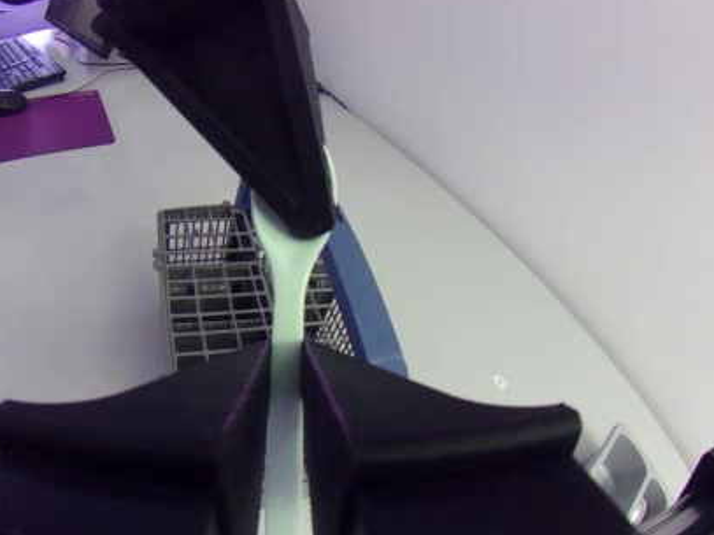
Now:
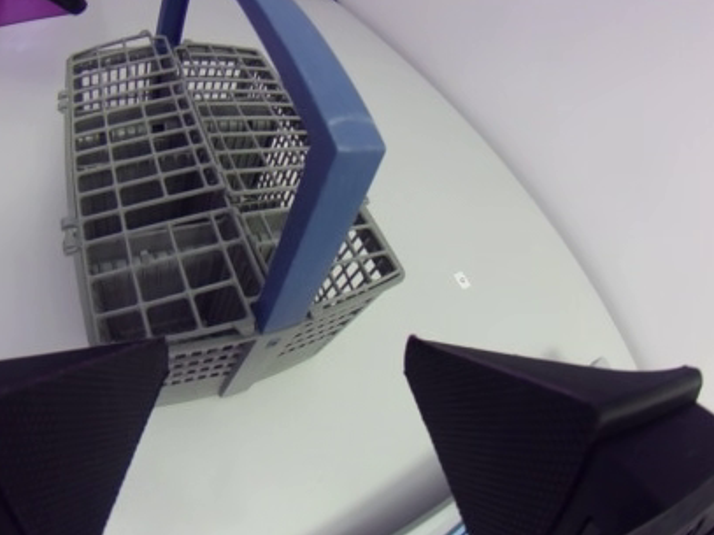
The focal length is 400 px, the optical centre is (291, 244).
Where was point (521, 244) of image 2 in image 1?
[541, 332]
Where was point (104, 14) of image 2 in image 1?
[137, 143]
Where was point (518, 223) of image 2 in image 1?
[536, 313]
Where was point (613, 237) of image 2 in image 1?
[618, 307]
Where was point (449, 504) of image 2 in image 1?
out of view
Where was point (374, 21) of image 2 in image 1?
[383, 127]
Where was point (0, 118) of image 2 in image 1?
[64, 265]
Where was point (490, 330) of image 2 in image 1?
hidden
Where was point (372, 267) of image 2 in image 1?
hidden
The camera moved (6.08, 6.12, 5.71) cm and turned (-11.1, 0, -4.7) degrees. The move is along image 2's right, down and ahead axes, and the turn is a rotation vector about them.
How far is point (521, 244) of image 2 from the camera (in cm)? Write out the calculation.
In image 1: (541, 332)
Lens distortion: too large to triangulate
Estimated depth ≈ 45.2 cm
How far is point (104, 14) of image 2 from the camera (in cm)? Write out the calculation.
In image 1: (137, 143)
Lens distortion: too large to triangulate
Estimated depth ≈ 49.5 cm
